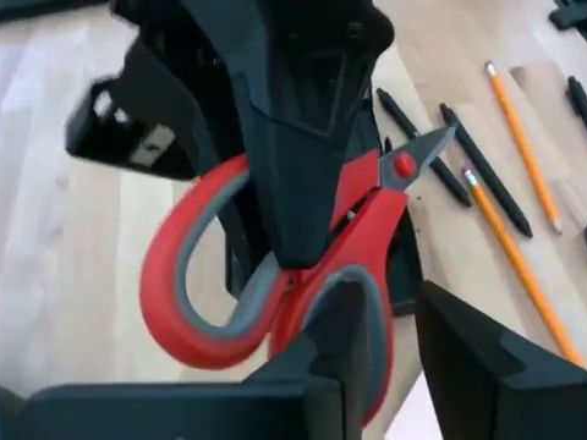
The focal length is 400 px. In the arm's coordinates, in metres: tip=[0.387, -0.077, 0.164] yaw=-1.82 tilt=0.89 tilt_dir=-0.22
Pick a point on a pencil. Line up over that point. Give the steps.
Pencil: at (536, 176)
Where the gripper would land: (376, 387)
Offset right in the image ≈ 0.132 m
Offset up in the image ≈ 0.155 m
Image right, in the arm's axes = (cos(yaw), sin(yaw)) = (cos(-1.82), sin(-1.82)) = (-0.247, -0.969)
Image up, in the arm's axes = (-sin(yaw), cos(yaw)) = (0.969, -0.247)
Move = offset right · image right + offset up · image up = 0.132 · (-0.247, -0.969) + 0.155 · (0.969, -0.247) = (0.118, -0.166) m
New position = tip + move = (0.387, -0.077) + (0.118, -0.166) = (0.505, -0.243) m
Distance to move = √(0.118² + (-0.166)²) = 0.204 m
Lined up already (within 0.02 m)? 0.204 ≥ 0.02, so no
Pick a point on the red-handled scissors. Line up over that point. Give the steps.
Red-handled scissors: at (283, 293)
Where the gripper would land: (376, 387)
Offset right in the image ≈ -0.028 m
Offset up in the image ≈ -0.003 m
Image right, in the arm's axes = (cos(yaw), sin(yaw)) = (cos(-1.82), sin(-1.82)) = (-0.247, -0.969)
Image up, in the arm's axes = (-sin(yaw), cos(yaw)) = (0.969, -0.247)
Move = offset right · image right + offset up · image up = -0.028 · (-0.247, -0.969) + (-0.003) · (0.969, -0.247) = (0.004, 0.028) m
New position = tip + move = (0.387, -0.077) + (0.004, 0.028) = (0.391, -0.049) m
Distance to move = √(0.004² + 0.028²) = 0.028 m
Lined up already (within 0.02 m)? 0.028 ≥ 0.02, so no
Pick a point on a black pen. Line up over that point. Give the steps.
Black pen: at (576, 95)
Where the gripper would land: (376, 387)
Offset right in the image ≈ 0.185 m
Offset up in the image ≈ 0.238 m
Image right, in the arm's axes = (cos(yaw), sin(yaw)) = (cos(-1.82), sin(-1.82)) = (-0.247, -0.969)
Image up, in the arm's axes = (-sin(yaw), cos(yaw)) = (0.969, -0.247)
Move = offset right · image right + offset up · image up = 0.185 · (-0.247, -0.969) + 0.238 · (0.969, -0.247) = (0.185, -0.238) m
New position = tip + move = (0.387, -0.077) + (0.185, -0.238) = (0.572, -0.315) m
Distance to move = √(0.185² + (-0.238)²) = 0.301 m
Lined up already (within 0.02 m)? 0.301 ≥ 0.02, so no
